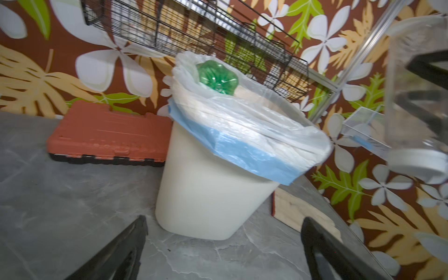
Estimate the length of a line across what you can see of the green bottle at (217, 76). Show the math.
Physical size ≈ 5.8 cm
Edge pixels: (196, 65), (236, 86)
Size in pixels = √((236 - 196)² + (86 - 65)²) = 45 px
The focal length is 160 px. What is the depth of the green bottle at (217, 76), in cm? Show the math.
Distance from the camera = focal length × physical size / size in pixels = 160 × 5.8 / 45 = 20.6 cm
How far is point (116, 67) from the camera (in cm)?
43.9
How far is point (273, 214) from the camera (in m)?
0.480
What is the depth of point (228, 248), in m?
0.355
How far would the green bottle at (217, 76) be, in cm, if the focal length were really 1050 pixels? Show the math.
Distance from the camera = focal length × physical size / size in pixels = 1050 × 5.8 / 45 = 135.3 cm
